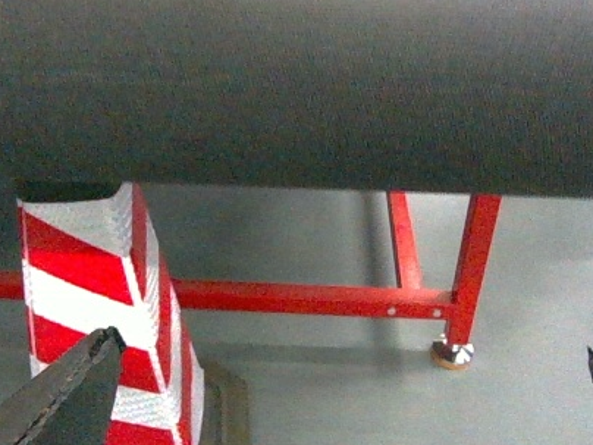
**Find the real distance, not the image one, between the surface at (x=115, y=201) and the surface at (x=344, y=99). A rough figure will do.**
49 centimetres

**From where this photo was taken, how far away is the surface at (x=115, y=201)? A rough figure will do.**
65 centimetres

**how far away is the surface at (x=344, y=99) from the camera in this shot
A rough figure will do.**
20 centimetres

**Depth reading at the surface at (x=350, y=81)? A rough figure will do.**
21 centimetres

**What distance is the surface at (x=463, y=290) from the camera at? A rough figure will do.**
103 centimetres

